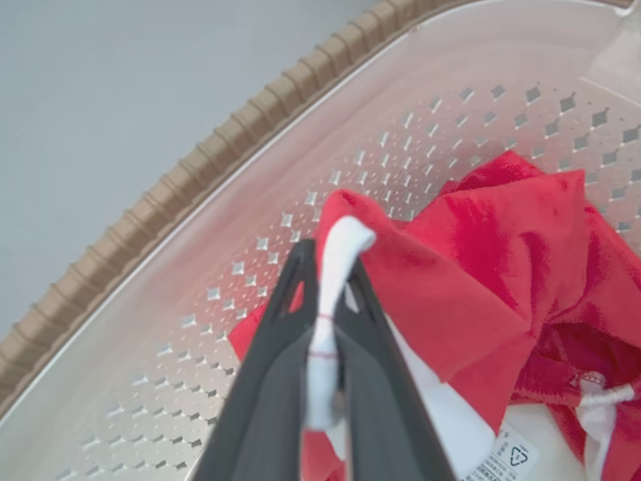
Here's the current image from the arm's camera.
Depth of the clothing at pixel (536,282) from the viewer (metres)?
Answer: about 0.16 m
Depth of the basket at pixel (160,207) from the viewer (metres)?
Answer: about 0.11 m
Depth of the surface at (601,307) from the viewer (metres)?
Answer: about 0.20 m
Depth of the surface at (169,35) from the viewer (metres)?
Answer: about 0.35 m
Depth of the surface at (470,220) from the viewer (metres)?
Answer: about 0.16 m
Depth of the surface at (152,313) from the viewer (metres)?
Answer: about 0.12 m
